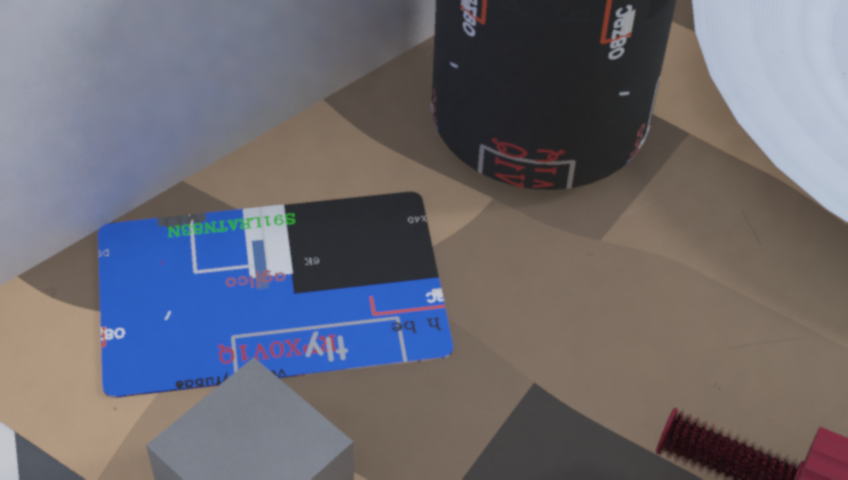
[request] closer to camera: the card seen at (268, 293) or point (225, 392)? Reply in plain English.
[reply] Between the card seen at (268, 293) and point (225, 392), the lens is nearest to point (225, 392).
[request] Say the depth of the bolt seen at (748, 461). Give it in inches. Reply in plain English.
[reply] The estimated depth of the bolt seen at (748, 461) from the camera is 13 inches.
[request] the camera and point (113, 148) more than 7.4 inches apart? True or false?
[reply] True
